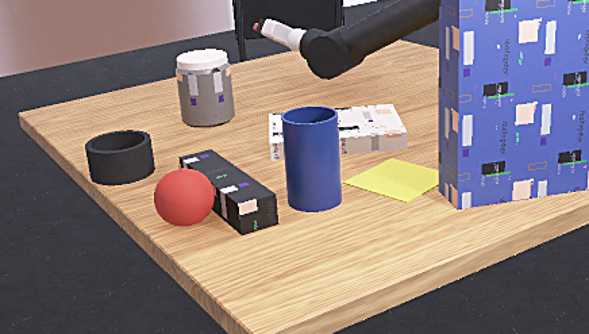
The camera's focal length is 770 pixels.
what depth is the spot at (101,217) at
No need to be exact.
287 cm.

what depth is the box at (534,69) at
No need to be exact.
86 cm.

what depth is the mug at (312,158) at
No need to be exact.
90 cm.

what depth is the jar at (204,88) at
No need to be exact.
121 cm.

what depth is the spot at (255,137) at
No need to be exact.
119 cm.

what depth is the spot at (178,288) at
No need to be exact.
235 cm.

